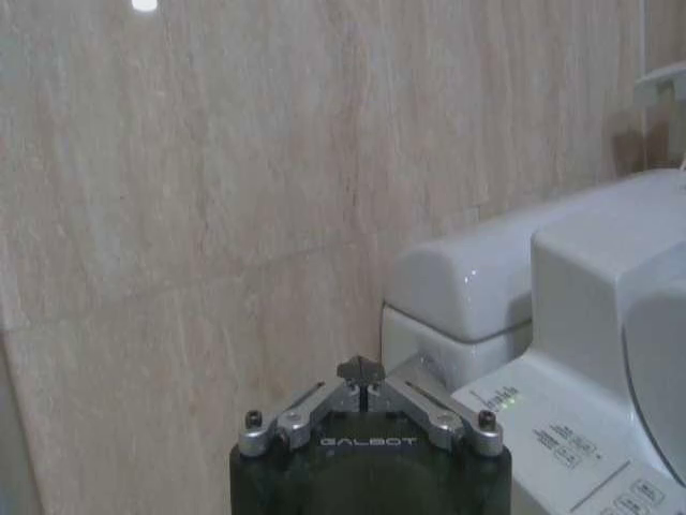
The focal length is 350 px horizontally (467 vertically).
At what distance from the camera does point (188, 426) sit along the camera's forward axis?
1.127 feet

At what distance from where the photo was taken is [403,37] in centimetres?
43.8

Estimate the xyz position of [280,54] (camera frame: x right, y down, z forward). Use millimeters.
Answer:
(-74, -169, 373)

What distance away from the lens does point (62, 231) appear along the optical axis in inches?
11.77

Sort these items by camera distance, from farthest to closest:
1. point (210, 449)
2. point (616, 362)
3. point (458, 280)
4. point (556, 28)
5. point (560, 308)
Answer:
point (556, 28) → point (210, 449) → point (458, 280) → point (560, 308) → point (616, 362)

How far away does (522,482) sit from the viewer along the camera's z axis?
0.598 ft

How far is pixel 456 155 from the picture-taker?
0.481 metres

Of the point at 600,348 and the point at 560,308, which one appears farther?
the point at 560,308

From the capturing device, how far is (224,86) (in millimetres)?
351

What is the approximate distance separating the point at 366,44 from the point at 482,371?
1.012 feet

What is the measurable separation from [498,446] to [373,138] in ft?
1.139

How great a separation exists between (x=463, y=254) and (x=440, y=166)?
0.613 feet

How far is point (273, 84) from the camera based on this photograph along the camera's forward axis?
0.371 m

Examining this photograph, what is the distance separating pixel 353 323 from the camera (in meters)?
0.419

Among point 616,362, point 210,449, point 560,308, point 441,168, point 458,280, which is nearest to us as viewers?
point 616,362

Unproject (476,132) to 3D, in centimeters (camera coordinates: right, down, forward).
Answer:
(18.4, -13.9, 49.6)

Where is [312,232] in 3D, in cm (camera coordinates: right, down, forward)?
(-4.1, -2.5, 39.4)

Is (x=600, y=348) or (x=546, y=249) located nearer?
(x=600, y=348)

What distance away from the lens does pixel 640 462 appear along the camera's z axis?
182 mm

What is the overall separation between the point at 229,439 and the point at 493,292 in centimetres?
28.5

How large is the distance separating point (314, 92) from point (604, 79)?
1.846ft

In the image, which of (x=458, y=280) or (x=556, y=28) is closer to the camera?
(x=458, y=280)
